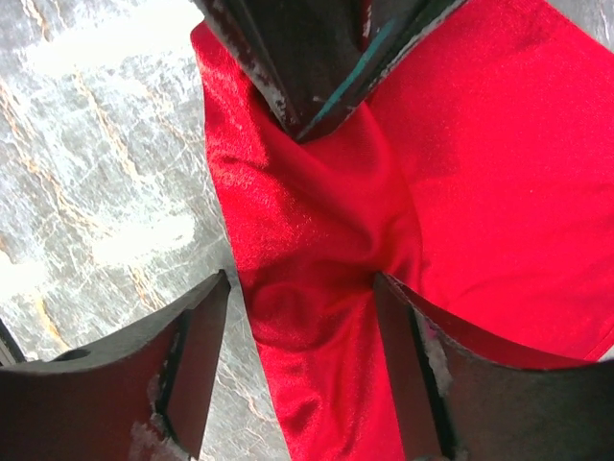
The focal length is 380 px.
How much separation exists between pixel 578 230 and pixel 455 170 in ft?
0.210

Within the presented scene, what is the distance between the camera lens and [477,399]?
6.5 centimetres

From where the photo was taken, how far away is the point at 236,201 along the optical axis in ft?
0.422

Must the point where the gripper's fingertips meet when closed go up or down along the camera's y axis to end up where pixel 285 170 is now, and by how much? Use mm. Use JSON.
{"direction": "up", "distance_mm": 40}

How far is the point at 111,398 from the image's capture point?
62 mm

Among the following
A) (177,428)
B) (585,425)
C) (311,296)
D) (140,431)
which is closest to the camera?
(585,425)

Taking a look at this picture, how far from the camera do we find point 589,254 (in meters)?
0.161

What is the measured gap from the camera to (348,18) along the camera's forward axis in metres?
0.069

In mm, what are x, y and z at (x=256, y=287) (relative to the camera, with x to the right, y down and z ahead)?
(-18, 21, 141)

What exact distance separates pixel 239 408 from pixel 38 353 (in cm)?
9.0

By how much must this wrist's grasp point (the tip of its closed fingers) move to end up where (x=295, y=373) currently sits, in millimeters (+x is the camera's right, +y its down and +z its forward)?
(-2, 38, 5)

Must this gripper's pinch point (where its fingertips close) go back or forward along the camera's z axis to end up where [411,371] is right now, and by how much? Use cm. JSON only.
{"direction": "back", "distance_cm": 4.5}

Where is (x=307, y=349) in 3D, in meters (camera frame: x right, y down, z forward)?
(0.001, 0.047, 0.150)

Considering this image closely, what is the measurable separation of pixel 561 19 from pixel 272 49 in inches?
4.65

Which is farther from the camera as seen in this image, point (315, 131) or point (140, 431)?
point (315, 131)

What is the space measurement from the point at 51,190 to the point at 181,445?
102 millimetres

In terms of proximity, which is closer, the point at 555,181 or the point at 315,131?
the point at 315,131

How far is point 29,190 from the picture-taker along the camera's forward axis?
136 mm

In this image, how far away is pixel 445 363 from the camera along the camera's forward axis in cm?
7.9

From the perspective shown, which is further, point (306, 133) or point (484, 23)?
point (484, 23)

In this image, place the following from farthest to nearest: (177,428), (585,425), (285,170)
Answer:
1. (285,170)
2. (177,428)
3. (585,425)

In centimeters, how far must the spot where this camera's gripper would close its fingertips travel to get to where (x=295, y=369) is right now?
3.6

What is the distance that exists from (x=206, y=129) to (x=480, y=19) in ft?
0.331

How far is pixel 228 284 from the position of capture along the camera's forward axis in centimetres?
15.3

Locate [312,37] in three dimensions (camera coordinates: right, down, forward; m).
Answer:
(0.001, -0.037, 0.071)

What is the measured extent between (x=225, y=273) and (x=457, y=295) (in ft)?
0.325

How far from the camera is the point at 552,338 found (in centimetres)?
17.6
